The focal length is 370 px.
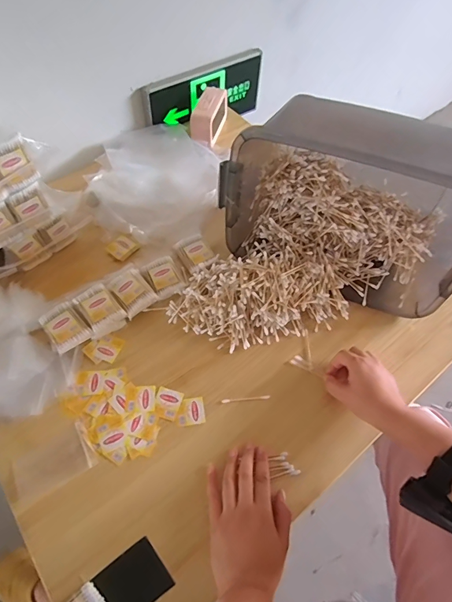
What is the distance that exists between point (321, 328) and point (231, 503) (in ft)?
0.975

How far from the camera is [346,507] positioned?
3.025 ft

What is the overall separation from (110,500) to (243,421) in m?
0.202

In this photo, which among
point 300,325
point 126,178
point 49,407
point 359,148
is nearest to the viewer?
point 359,148

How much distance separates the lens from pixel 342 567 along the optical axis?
862 mm

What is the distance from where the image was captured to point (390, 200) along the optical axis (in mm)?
656

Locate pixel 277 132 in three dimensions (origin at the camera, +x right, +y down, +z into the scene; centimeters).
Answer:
(6.8, -22.3, 48.7)

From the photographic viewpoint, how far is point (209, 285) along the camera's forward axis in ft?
1.973

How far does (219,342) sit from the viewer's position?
592mm

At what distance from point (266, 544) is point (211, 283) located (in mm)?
362

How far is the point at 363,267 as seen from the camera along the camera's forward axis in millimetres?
655

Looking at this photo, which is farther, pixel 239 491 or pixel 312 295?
pixel 312 295

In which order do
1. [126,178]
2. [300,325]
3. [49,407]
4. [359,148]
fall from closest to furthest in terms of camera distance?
[359,148] < [49,407] < [300,325] < [126,178]

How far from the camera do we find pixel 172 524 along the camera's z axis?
0.472 m

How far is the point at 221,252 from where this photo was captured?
698mm

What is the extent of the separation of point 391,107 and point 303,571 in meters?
2.661

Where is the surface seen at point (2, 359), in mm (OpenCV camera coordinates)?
(-336, 87, 553)

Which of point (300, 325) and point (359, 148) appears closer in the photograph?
point (359, 148)

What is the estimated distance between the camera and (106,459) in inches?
19.76

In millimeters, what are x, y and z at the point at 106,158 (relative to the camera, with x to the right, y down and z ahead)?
(-244, -290, 751)

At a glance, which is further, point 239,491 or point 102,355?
point 102,355

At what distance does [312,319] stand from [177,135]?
50.2cm

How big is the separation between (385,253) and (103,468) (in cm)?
56.5
